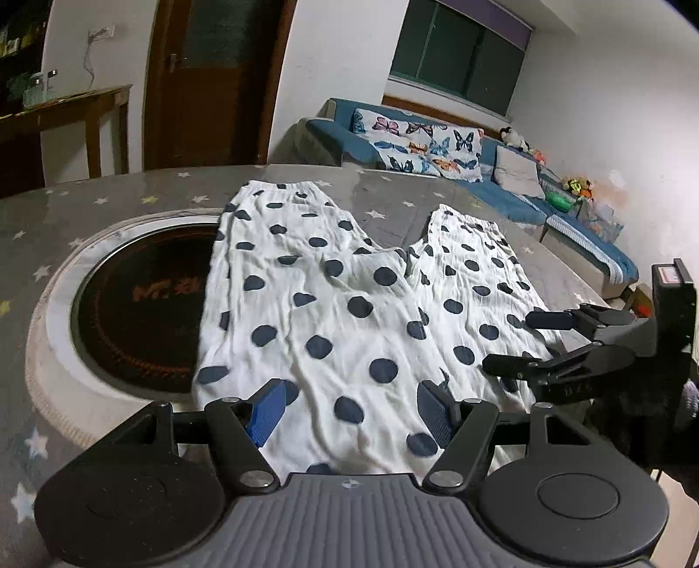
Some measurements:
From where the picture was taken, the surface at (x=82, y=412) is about 15 cm away.
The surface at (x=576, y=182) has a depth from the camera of 243 cm.
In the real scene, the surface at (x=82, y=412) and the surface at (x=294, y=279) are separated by 21 cm, point to point.
